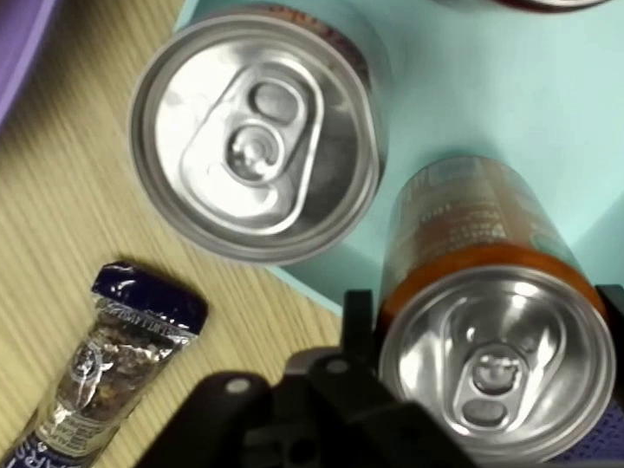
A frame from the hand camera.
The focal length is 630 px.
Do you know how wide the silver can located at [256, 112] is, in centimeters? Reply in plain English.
Somewhere near 5.4 cm.

